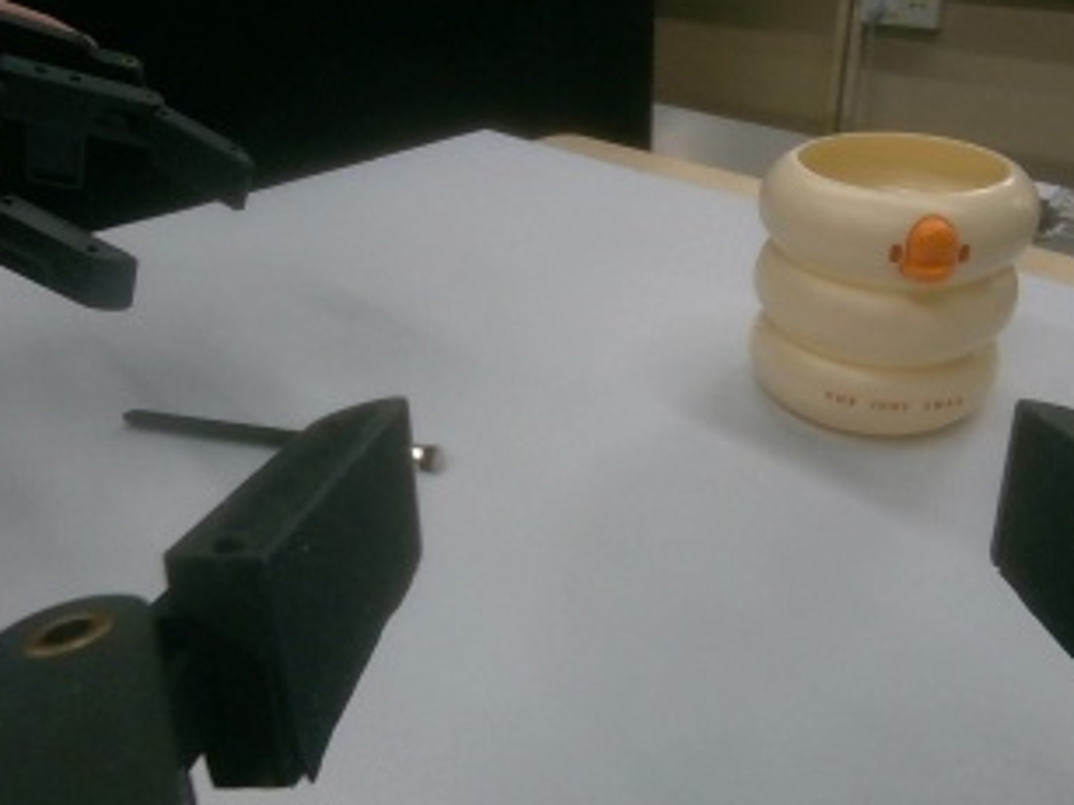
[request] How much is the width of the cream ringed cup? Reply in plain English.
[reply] Close to 9.7 centimetres.
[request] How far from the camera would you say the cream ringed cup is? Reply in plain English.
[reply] 26.8 centimetres or so.
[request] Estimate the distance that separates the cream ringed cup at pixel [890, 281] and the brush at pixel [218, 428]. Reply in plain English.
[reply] Roughly 27.9 centimetres.
